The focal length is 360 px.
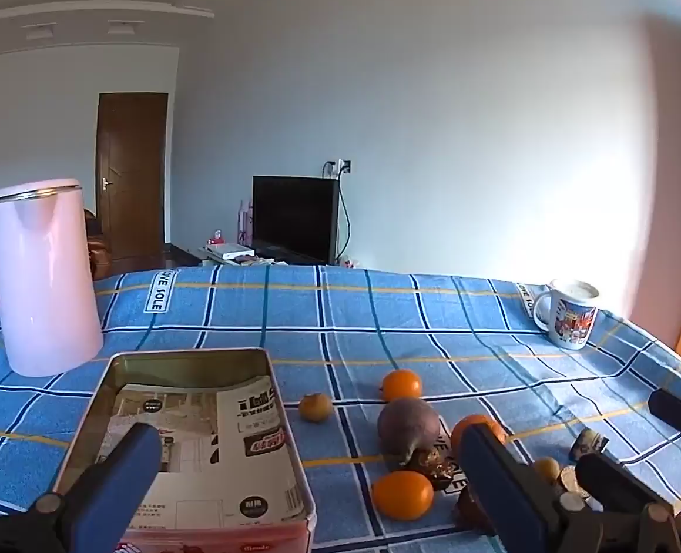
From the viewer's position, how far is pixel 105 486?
0.06 m

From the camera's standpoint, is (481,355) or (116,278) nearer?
(481,355)

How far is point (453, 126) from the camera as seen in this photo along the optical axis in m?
1.41

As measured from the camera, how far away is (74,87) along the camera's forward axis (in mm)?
2835

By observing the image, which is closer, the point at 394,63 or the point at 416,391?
the point at 416,391

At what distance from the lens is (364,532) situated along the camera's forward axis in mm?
184

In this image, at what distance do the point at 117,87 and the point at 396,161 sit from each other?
368.6 centimetres

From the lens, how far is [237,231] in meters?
2.85

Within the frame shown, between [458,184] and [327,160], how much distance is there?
0.83m

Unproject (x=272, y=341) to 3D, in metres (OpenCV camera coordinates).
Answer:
(-0.085, 0.080, 0.439)

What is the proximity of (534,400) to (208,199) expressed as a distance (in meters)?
3.36

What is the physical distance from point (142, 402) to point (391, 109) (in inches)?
66.96

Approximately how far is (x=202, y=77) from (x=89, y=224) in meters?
1.89

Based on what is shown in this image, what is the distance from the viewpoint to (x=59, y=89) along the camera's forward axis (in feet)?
8.90

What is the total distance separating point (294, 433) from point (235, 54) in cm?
326.7

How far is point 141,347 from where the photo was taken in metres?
0.39

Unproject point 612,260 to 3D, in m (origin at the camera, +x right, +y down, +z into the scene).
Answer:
(0.969, -0.095, 1.010)

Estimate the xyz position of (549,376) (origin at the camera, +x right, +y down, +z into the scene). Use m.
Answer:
(0.278, 0.120, 0.401)

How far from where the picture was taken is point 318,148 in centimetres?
203.2

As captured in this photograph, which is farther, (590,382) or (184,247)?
(184,247)

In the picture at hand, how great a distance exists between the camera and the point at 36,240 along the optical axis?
0.27 meters

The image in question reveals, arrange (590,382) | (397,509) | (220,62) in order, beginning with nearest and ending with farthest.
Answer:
(397,509) → (590,382) → (220,62)

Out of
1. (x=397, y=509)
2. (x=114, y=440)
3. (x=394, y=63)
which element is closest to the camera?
(x=397, y=509)
